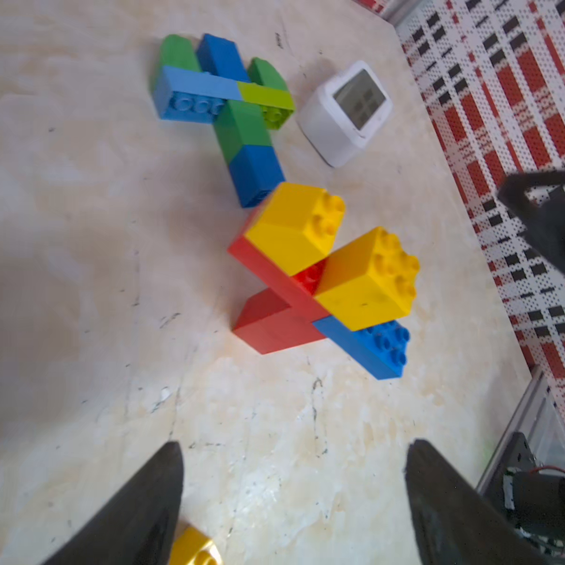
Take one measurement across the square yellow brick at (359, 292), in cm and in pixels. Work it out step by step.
Real size ≈ 4.8 cm
Opposite edges: (335, 316), (404, 250)
Size in the image = √((404 - 335)² + (316 - 250)²) = 95 px
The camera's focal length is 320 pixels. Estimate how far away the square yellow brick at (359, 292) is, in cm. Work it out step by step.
Depth = focal length × real size / size in the image = 320 × 4.8 / 95 = 16.2 cm
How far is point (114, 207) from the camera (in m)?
0.213
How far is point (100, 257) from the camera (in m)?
0.199
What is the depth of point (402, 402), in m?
0.339
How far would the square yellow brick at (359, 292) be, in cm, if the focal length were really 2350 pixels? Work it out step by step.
Depth = focal length × real size / size in the image = 2350 × 4.8 / 95 = 118.7 cm
